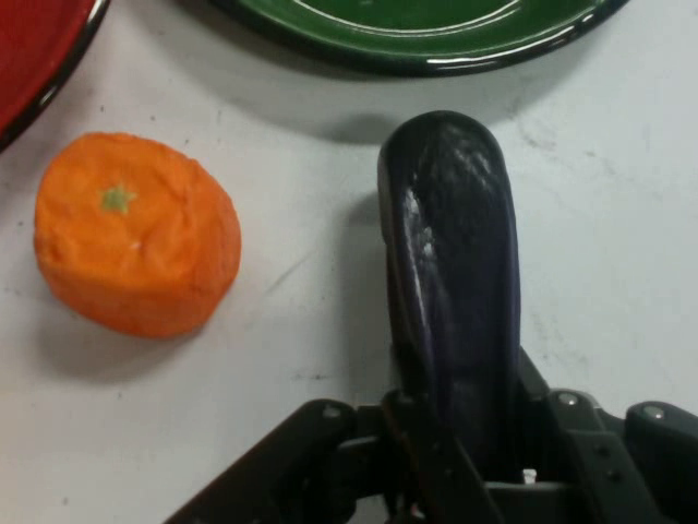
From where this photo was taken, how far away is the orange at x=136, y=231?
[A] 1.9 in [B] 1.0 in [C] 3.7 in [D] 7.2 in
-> D
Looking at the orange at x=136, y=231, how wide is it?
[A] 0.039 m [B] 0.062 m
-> B
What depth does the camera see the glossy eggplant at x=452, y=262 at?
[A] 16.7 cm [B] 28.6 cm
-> A
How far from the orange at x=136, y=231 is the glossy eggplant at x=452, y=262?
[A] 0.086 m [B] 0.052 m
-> A
